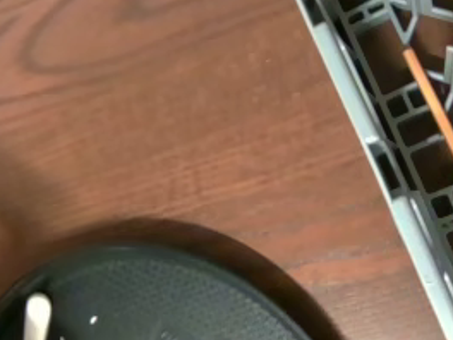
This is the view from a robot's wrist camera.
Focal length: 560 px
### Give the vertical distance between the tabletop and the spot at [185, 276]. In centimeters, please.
approx. 0.0 centimetres

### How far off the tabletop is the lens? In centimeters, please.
approx. 37.6 centimetres

